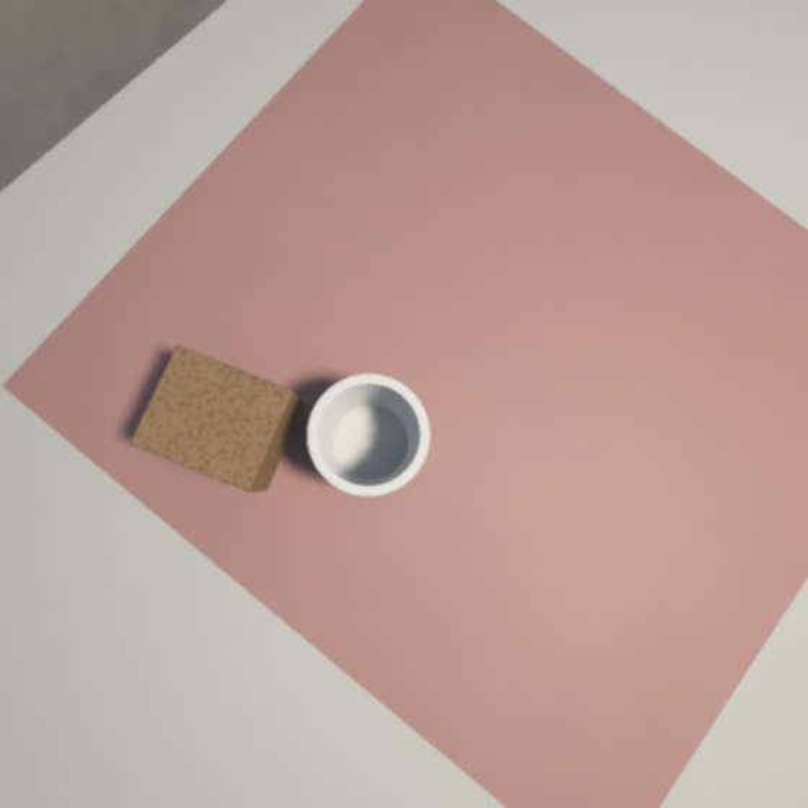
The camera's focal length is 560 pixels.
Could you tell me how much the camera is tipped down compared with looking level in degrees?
~82°
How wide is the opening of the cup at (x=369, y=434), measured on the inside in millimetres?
~47 millimetres
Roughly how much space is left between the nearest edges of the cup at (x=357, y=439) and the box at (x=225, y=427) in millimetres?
~14 millimetres
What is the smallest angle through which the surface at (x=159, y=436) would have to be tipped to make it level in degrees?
~0°
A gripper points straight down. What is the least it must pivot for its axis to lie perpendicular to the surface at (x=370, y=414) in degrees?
~1°
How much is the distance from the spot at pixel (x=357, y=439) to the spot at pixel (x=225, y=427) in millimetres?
~74 millimetres
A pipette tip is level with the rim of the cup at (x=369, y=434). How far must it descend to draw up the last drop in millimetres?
~53 millimetres
